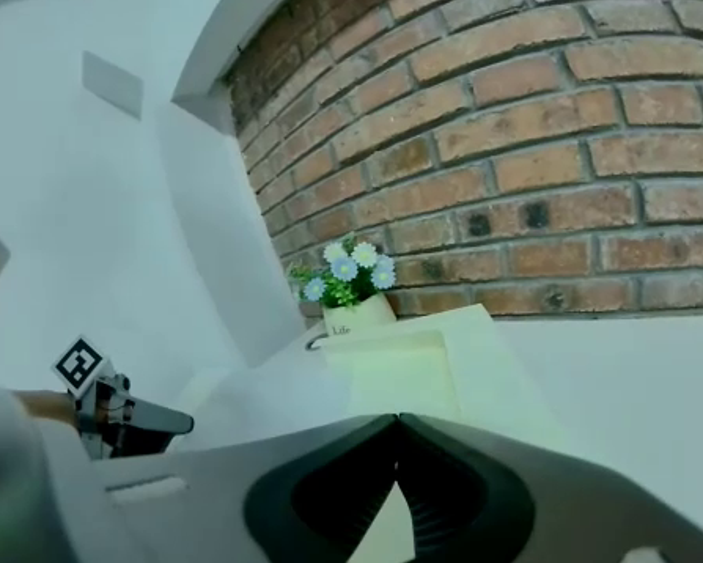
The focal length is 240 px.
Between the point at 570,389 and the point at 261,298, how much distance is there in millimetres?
634

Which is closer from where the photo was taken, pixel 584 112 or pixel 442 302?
pixel 584 112

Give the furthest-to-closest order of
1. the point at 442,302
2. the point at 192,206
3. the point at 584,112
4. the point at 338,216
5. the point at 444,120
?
the point at 192,206 → the point at 338,216 → the point at 442,302 → the point at 444,120 → the point at 584,112

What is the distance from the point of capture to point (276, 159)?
50.4 centimetres

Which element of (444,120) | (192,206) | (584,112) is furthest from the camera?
(192,206)

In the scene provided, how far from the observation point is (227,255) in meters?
0.56

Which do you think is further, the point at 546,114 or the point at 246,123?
the point at 246,123

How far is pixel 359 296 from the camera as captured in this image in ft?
1.26

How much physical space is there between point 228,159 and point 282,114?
207 mm

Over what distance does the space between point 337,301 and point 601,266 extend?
1.242 feet

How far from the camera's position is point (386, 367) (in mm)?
314

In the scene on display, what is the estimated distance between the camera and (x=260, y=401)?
34.8 cm

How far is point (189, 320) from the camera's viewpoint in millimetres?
496

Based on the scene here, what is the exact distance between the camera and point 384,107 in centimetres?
31.4

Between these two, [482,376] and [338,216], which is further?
[338,216]

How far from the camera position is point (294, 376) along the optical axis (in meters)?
0.38

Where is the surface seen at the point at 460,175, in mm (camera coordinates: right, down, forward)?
(140, -146, 284)

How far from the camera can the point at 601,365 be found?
155 mm

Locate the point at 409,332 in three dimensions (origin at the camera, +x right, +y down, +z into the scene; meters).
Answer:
(0.072, 0.065, 0.288)

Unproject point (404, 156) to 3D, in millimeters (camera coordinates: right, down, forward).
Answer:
(73, -186, 324)

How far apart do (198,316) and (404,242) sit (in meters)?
0.47

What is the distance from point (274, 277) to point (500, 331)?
1.793 feet

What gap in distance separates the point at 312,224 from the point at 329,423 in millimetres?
383
